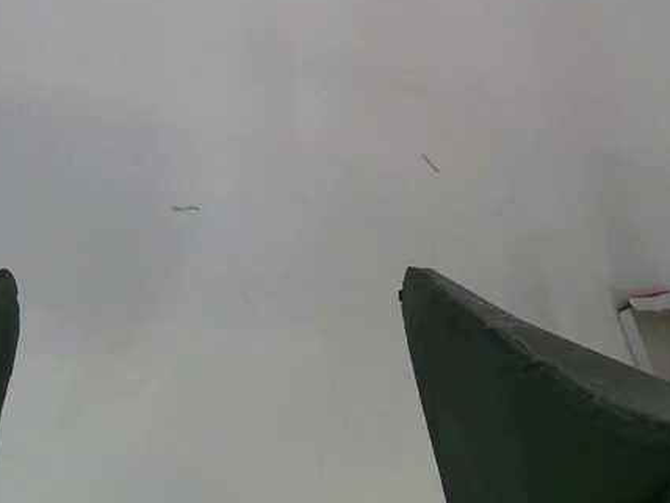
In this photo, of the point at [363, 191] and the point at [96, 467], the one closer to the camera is the point at [96, 467].
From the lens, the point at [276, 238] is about 32.2 cm away.
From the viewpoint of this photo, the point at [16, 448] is 25.1 cm away.
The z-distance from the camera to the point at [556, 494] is 9.1 cm.
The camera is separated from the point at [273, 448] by 28.7 cm.
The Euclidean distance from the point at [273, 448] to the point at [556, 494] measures 20.9 cm.
